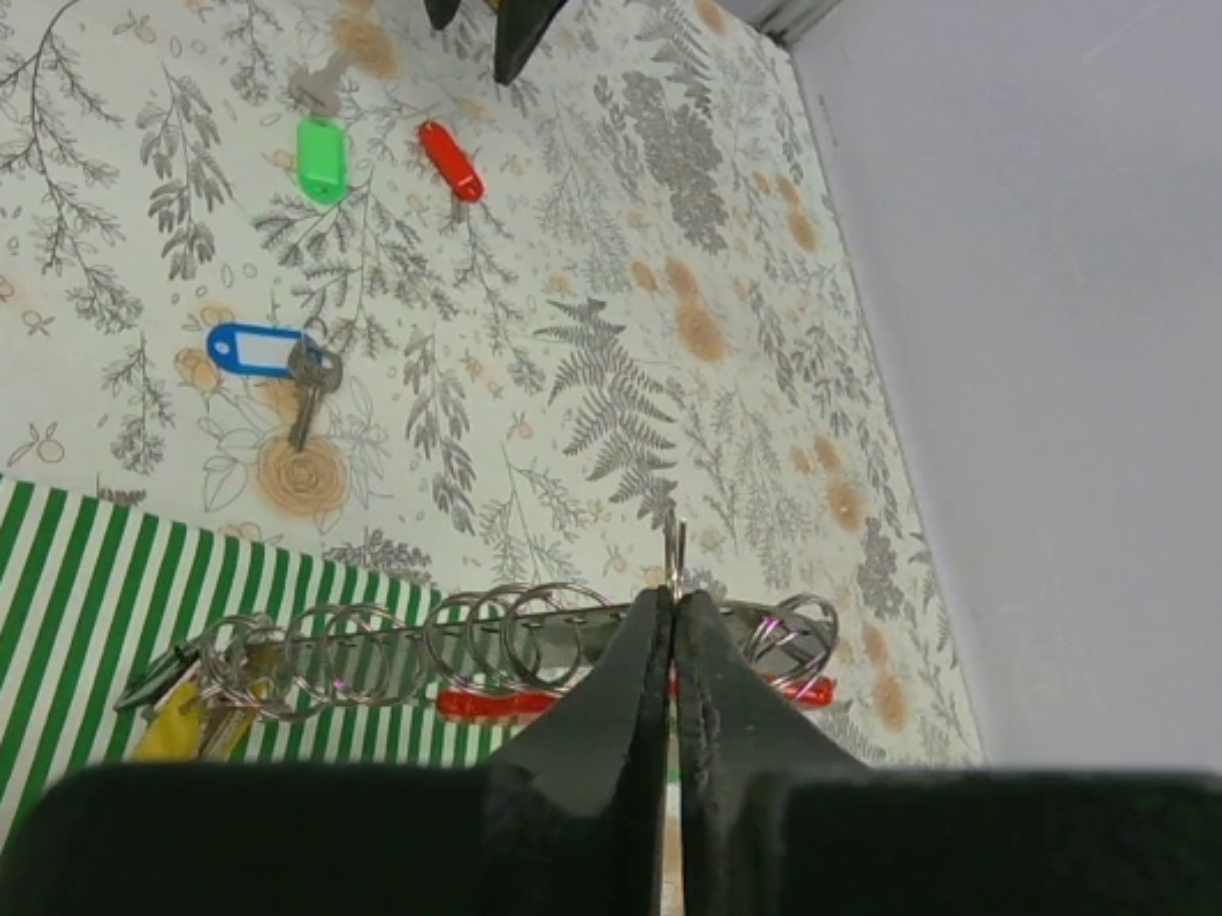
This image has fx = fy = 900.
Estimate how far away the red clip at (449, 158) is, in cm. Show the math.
Physical size: about 4.8 cm
Endpoints: (424, 123), (477, 198)
Size in the image = sqrt((477 - 424)^2 + (198 - 123)^2) = 92 px
Distance from the camera = focal length * physical size / size in the image = 900 * 4.8 / 92 = 47.0 cm
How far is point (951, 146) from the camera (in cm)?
79.5
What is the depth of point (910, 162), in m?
0.824
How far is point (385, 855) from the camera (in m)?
0.033
